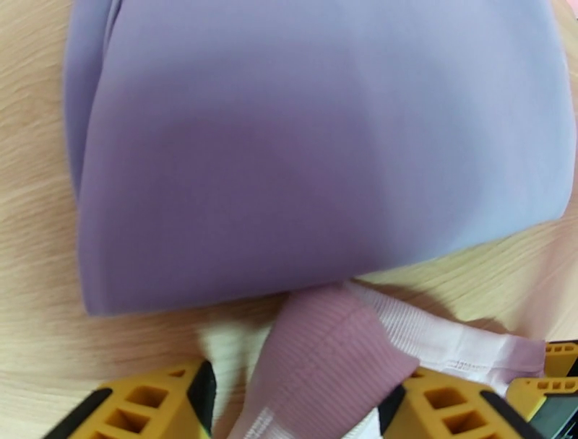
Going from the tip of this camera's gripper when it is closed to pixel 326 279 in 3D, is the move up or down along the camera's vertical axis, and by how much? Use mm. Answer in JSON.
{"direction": "up", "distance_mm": 34}

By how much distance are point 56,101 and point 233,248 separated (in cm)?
7.7

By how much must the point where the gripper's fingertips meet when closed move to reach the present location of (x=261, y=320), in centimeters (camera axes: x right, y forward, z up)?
(-1.3, 0.9, 1.6)

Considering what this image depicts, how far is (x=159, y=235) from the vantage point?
61mm

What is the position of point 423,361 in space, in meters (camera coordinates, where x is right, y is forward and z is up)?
(0.062, 0.123, -0.064)

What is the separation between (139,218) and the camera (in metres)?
0.06

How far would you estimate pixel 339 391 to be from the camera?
0.07 metres

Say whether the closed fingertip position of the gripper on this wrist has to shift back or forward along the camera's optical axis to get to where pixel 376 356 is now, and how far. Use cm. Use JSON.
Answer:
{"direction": "back", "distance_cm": 1.9}

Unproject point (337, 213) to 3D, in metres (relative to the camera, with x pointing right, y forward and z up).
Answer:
(0.011, 0.073, 0.003)

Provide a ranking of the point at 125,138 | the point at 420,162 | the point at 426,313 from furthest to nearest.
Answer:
the point at 426,313 > the point at 420,162 > the point at 125,138

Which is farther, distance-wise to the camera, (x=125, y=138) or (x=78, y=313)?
(x=78, y=313)

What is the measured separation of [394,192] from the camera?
3.02 inches

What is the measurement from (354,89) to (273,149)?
27 millimetres

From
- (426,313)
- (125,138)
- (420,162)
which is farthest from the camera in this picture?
(426,313)

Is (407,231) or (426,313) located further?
(426,313)

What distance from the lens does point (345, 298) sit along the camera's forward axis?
8.1 cm

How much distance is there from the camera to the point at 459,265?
0.12 meters

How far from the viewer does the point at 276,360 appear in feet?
0.26

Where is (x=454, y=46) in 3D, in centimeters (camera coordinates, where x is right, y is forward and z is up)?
(5.6, 7.8, 6.2)

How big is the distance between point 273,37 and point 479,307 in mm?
157

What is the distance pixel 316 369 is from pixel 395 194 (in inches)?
1.96

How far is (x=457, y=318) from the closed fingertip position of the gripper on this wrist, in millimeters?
91

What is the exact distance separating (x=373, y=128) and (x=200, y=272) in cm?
5.5

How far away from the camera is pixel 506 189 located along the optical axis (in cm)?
9.1

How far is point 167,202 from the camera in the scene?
61 millimetres

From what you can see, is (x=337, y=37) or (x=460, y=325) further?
(x=460, y=325)
